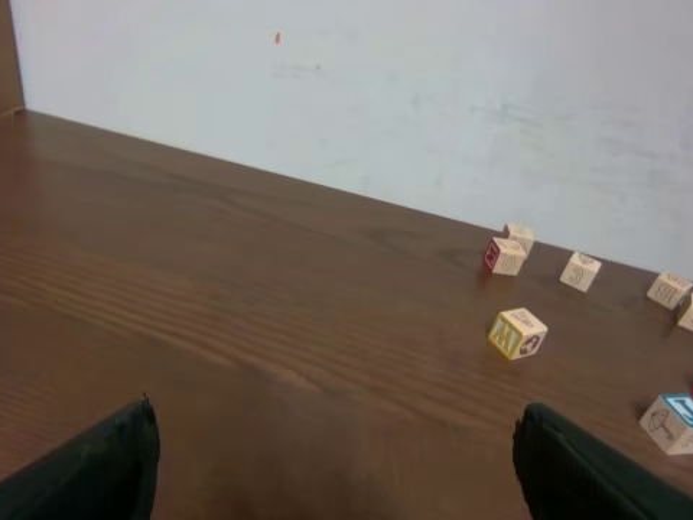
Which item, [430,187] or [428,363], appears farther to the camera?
[430,187]

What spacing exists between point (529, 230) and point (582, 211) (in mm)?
88

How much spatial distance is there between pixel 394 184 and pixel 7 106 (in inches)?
21.04

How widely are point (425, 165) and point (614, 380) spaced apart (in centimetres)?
32.0

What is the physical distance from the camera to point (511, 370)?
1.269 feet

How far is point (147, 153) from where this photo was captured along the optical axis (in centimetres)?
60.7

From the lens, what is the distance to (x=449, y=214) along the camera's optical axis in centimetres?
61.9

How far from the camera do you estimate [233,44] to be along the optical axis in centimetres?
56.5

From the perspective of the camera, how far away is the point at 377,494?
27.0 cm

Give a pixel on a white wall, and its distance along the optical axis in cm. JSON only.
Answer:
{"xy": [451, 87], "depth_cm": 54.3}

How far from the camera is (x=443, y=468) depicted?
29.4cm

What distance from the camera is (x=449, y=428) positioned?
1.061ft

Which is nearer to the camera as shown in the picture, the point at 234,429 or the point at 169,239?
the point at 234,429

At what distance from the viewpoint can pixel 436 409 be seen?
1.099ft

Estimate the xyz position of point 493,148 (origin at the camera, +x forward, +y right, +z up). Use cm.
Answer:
(56.7, 17.6, 13.5)

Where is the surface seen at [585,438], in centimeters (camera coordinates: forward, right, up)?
(7.7, 3.9, -2.9)

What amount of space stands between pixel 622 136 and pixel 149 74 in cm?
58.2

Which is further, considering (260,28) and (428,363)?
(260,28)
